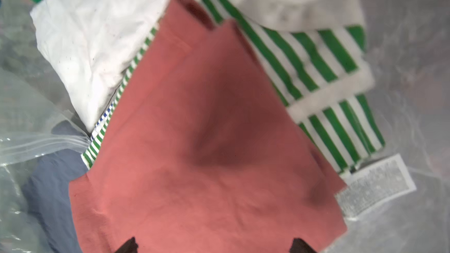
Prompt: Estimate how much forward motion is left before the fingertips draw level with the green-striped cloth at 309,60. [inches]
Response: 2.0

Prompt: I need to point straight at the green-striped cloth at 309,60. How much left/right, how much up/down (inches)? Use signs: + is right and down.
Response: (+2.3, -3.4)

Prompt: hey which is nearer the gripper tips, the blue cloth at 60,167 or the coral garment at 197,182?
Response: coral garment

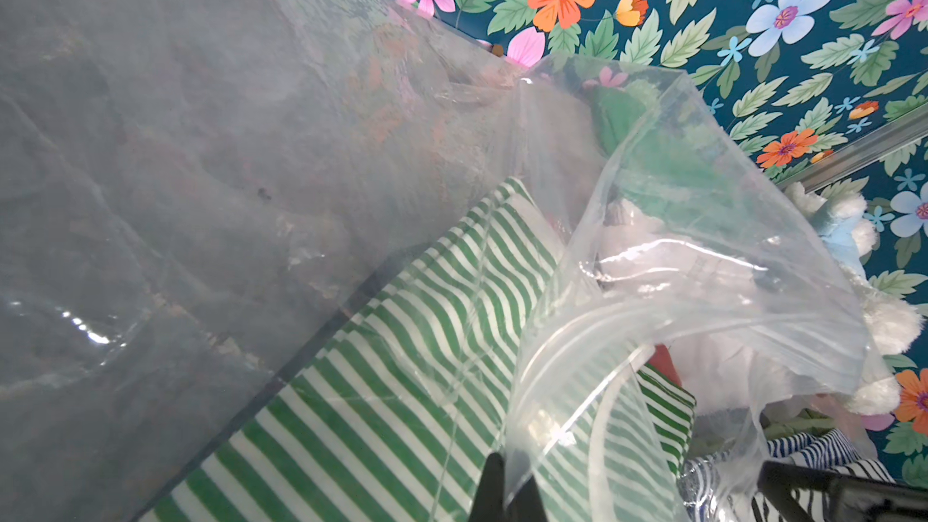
Prompt: Estimate how much forward motion is left before the fingertips draw level with the garment at 331,496. [inches]
Response: 0.9

Prompt: I need to point straight at the garment at 331,496. How much left/right, how much up/down (inches)? Count right and down as positive.
Response: (-2.7, +1.9)

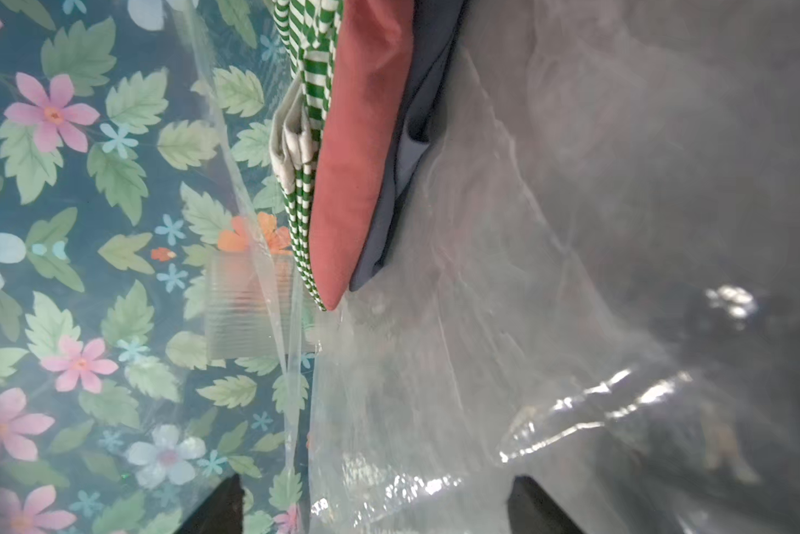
Prompt: Estimate how much forward motion is left before the fingertips draw level with the red cloth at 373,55. [inches]
Response: 3.3

Prompt: I need to point straight at the red cloth. How much left/right, how much up/down (inches)? Use signs: + is right and down.
Response: (+0.1, -3.9)

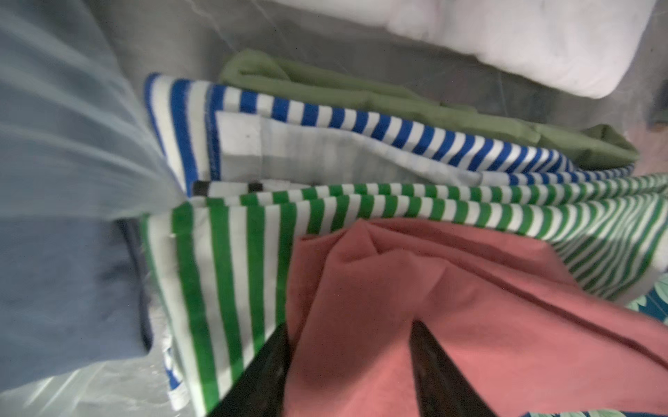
Prompt: I need to point straight at the green-and-white striped garment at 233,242. How much left/right, how much up/down (inches)? Positive means right and down.
Response: (-1.3, -1.8)

